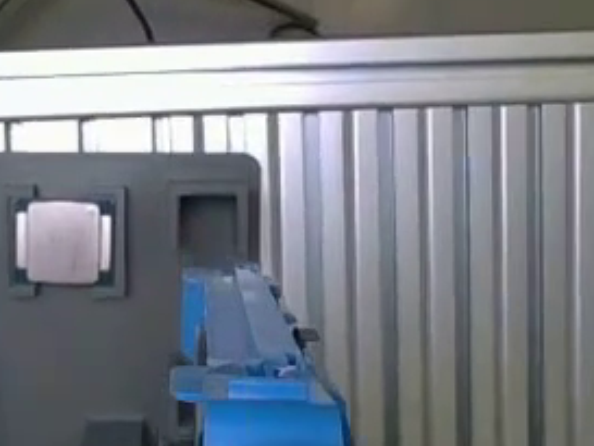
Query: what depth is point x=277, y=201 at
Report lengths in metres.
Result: Estimated at 0.470 m.
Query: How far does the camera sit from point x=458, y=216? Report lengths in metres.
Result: Point x=458, y=216 sits about 0.489 m away.
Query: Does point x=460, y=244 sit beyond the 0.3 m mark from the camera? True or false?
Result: True.
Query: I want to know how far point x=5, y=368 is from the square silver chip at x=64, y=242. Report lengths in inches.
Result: 3.0 in or so.
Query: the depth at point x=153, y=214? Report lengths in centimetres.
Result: It's roughly 44.9 cm from the lens.
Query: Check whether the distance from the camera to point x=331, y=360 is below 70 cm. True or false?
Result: True.
